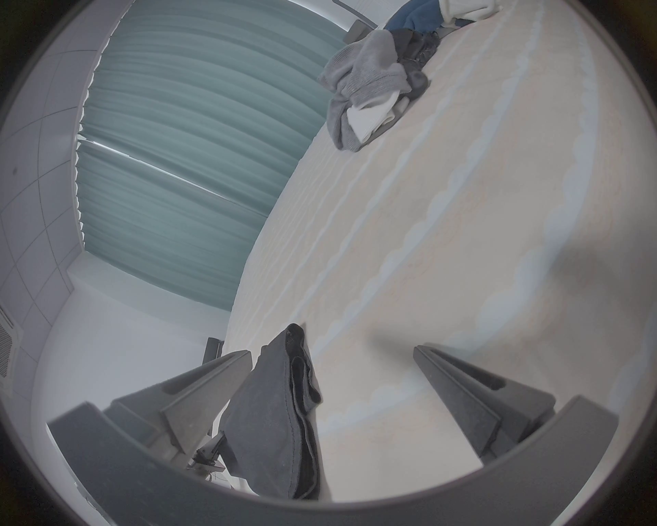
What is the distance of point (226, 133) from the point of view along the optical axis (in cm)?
107.6

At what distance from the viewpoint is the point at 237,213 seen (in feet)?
4.998

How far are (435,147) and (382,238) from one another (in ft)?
0.332

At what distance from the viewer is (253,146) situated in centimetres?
119.1

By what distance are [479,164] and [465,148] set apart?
0.024 meters

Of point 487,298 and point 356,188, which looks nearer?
point 487,298

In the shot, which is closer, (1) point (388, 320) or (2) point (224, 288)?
(1) point (388, 320)

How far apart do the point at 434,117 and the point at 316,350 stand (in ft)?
0.917

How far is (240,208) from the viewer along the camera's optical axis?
150.0 centimetres

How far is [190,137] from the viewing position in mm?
1008

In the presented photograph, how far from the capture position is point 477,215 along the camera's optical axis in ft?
0.285

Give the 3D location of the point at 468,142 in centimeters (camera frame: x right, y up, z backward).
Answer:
(11.2, 9.6, -10.1)

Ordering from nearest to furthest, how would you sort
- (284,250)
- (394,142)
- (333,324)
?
1. (333,324)
2. (394,142)
3. (284,250)

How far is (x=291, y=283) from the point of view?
30.6 centimetres

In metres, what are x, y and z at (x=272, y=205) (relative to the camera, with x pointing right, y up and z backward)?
(-0.504, 0.525, -1.545)

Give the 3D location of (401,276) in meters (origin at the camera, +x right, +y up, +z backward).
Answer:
(0.053, -0.009, -0.124)

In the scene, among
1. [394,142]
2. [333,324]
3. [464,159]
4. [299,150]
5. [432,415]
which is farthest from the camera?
[299,150]

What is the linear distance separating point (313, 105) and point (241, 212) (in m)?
1.110

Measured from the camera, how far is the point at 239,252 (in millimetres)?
1791

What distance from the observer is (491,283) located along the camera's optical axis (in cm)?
7.1

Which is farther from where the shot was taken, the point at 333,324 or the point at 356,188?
the point at 356,188

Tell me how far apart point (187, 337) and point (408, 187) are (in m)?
2.794

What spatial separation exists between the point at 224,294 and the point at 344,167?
2359 mm
